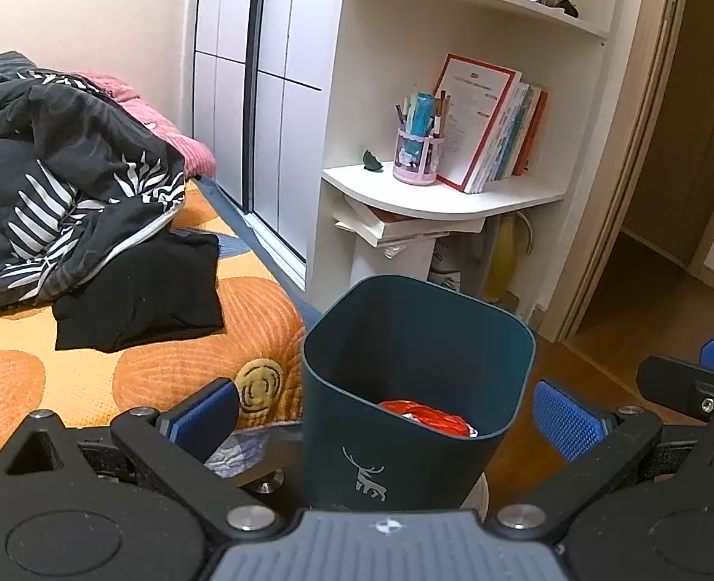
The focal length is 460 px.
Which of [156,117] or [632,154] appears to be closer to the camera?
[632,154]

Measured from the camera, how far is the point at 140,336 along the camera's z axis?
0.50m

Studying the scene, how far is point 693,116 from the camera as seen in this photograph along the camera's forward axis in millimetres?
1527

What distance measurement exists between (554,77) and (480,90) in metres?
0.24

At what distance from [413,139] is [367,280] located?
432 millimetres

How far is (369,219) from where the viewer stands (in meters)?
0.91

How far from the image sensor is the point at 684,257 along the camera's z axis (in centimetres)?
174.9

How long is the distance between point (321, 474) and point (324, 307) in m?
0.68

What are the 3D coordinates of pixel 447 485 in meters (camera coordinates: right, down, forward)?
(0.087, 0.195, 0.424)

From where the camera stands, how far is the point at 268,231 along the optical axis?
1.37 meters

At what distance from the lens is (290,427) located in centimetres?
57.5

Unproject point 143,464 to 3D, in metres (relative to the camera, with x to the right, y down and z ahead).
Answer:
(-0.040, 0.033, 0.076)

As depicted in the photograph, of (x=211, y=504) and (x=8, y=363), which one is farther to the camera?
(x=8, y=363)

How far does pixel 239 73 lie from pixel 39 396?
3.669 feet

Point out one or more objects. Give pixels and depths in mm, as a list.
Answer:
- bin (417, 354): 627 mm

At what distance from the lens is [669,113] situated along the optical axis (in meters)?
1.60

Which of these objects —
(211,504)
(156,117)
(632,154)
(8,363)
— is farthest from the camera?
(156,117)

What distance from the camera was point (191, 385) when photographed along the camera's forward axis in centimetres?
48.3
